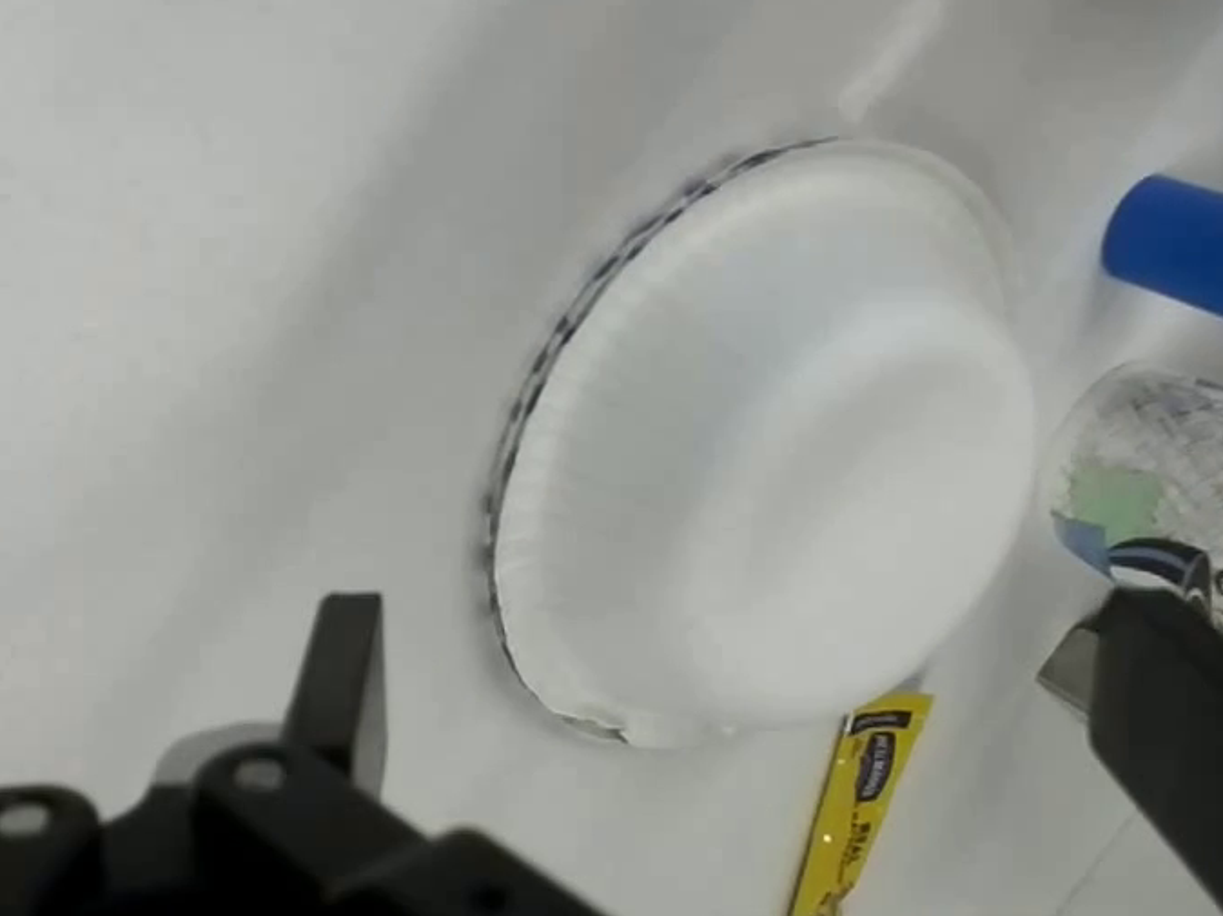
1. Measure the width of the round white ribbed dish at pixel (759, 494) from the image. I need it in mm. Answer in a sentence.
My estimate is 121 mm.
